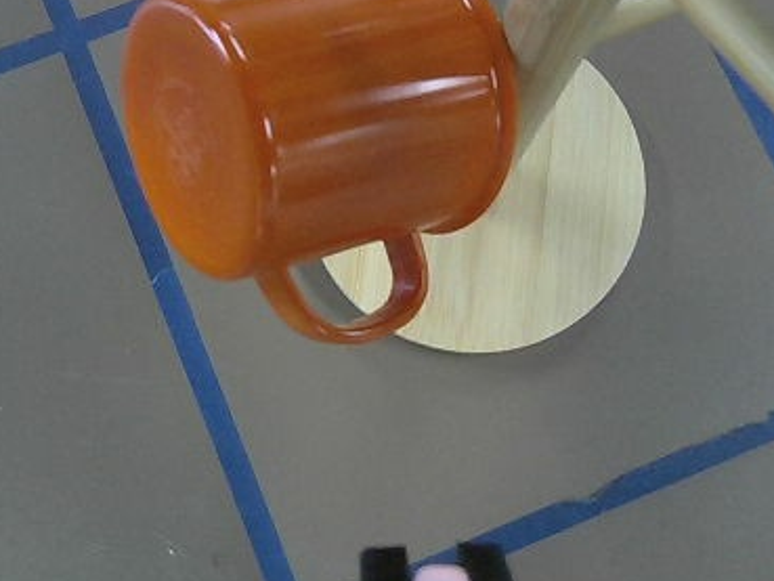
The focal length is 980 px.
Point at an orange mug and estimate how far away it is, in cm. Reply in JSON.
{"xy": [324, 108], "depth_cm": 20.3}
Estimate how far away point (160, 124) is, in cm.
22.7
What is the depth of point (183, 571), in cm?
34.8
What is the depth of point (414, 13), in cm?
21.8
